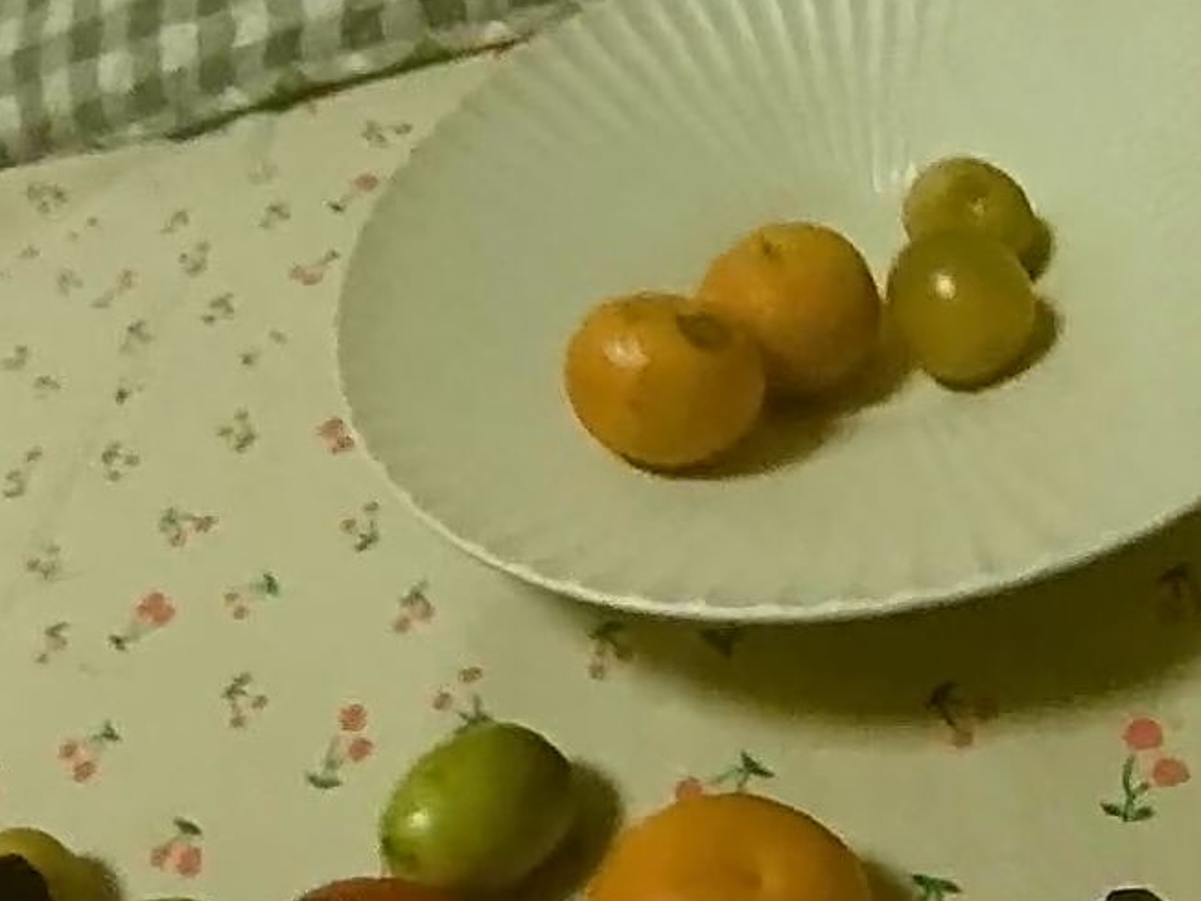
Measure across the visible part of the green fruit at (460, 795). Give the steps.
True size ≈ 2.5 cm
Opposite edges: (424, 754), (527, 872)
Size in pixels = √((527 - 424)² + (872 - 754)²) = 157 px
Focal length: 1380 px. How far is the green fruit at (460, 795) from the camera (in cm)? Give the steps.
Depth = focal length × true size / size in pixels = 1380 × 2.5 / 157 = 22.0 cm
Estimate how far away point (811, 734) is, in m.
0.23
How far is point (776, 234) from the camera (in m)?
0.26
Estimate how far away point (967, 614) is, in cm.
23.8
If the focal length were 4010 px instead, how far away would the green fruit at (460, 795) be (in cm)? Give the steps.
Depth = focal length × true size / size in pixels = 4010 × 2.5 / 157 = 63.9 cm
